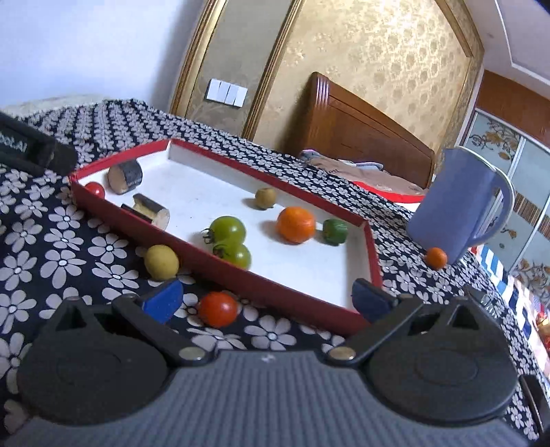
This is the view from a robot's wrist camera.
Prompt: How far does the camera sit from the small orange fruit at (436,258)? Answer in mm. Return JSON.
Response: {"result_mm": 380}

Prompt: Less than 100 mm between the lens and the small olive-yellow fruit at (265,198)? Return JSON.
Response: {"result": false}

Prompt: Compute the norm of the vector from the black flower-print cloth at (62,254) to the round yellow fruit at (161,262). Answer in mm. Return JSON.
Response: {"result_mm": 82}

Prompt: At what distance from the camera does the round yellow fruit at (161,262) appear? Answer in mm. Return JSON.
Response: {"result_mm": 176}

